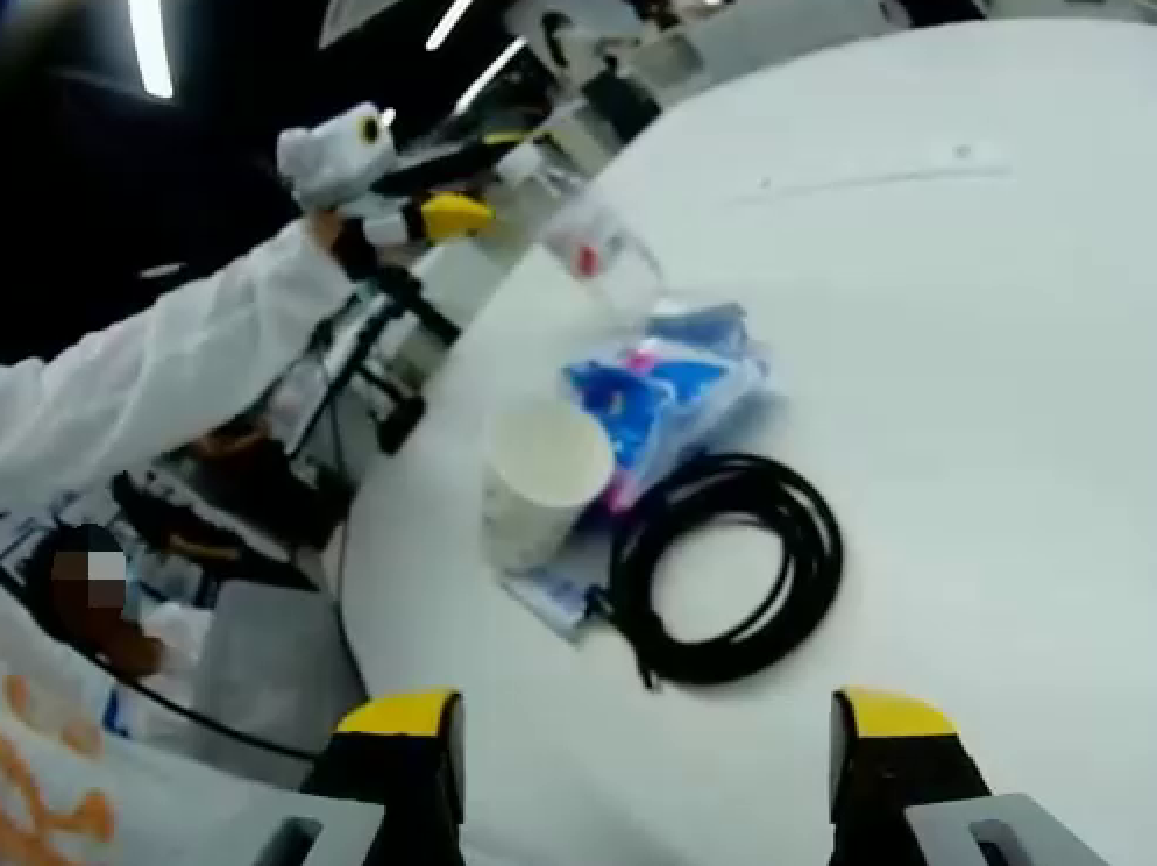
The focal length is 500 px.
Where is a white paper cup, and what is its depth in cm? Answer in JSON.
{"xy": [548, 464], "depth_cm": 23.3}
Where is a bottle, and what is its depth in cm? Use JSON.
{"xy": [585, 233], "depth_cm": 32.5}
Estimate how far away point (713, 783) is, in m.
0.17
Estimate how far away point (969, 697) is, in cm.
13.0
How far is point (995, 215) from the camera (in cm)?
22.2
